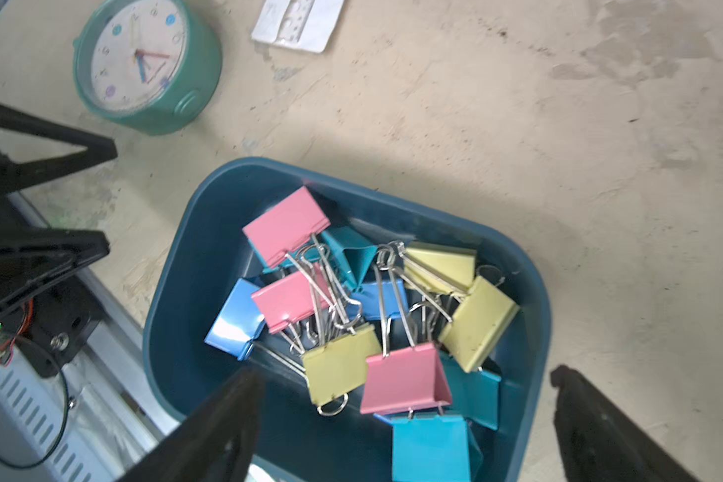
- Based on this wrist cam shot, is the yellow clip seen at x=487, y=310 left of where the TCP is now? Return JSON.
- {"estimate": false}
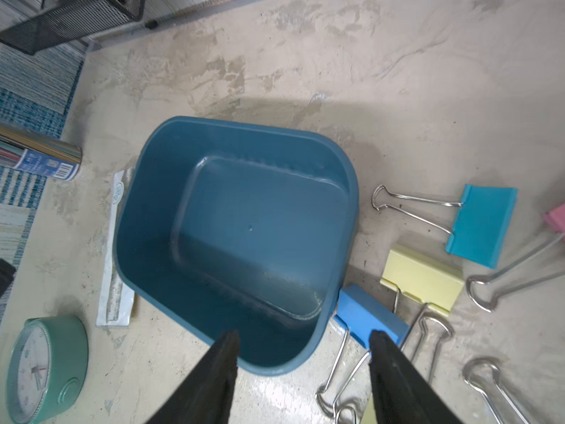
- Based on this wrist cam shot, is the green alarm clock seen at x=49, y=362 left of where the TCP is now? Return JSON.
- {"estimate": true}
